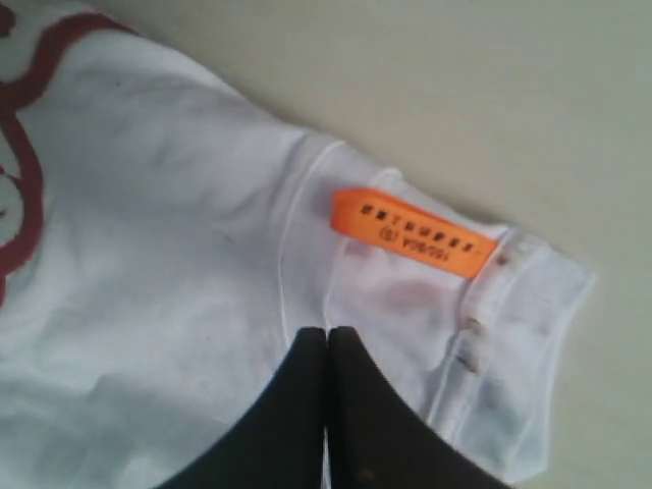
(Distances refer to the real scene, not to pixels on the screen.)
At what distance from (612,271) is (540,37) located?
74 mm

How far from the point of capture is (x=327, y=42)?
181 mm

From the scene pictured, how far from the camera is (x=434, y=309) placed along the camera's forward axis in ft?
0.506

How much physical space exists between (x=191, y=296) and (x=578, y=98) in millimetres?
141

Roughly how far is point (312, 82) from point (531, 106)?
2.93 inches

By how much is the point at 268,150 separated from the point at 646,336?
0.414 ft

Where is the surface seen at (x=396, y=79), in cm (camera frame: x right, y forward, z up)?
(2.5, 17.1, 4.9)

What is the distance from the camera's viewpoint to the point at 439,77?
0.166 meters

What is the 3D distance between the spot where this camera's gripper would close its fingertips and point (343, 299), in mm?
42

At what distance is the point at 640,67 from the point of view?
14.6 centimetres

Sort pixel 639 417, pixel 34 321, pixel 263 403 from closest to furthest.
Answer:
pixel 263 403
pixel 639 417
pixel 34 321

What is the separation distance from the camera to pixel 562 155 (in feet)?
0.499

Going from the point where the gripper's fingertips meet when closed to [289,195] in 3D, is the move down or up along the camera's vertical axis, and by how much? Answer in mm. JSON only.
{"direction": "up", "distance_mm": 44}

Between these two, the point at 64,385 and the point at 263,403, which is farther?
the point at 64,385

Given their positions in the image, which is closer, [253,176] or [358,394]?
[358,394]

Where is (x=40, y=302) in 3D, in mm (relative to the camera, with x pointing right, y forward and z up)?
(-108, 193, -29)

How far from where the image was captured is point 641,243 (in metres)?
0.144

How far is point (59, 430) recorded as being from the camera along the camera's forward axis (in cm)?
19.5

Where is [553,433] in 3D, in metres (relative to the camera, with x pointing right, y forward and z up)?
(0.068, 0.149, -0.061)

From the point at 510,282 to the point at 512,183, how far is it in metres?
0.031

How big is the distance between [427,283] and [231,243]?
67mm

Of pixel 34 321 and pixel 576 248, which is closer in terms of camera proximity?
pixel 576 248

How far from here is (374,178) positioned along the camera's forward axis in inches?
6.32

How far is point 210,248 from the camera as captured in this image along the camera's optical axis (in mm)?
176

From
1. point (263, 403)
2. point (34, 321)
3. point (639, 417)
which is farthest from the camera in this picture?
point (34, 321)

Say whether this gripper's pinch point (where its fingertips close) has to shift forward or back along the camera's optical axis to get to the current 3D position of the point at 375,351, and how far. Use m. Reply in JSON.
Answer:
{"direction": "forward", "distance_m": 0.038}

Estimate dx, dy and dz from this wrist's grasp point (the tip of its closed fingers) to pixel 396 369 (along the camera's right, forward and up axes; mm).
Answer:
(21, 36, -11)
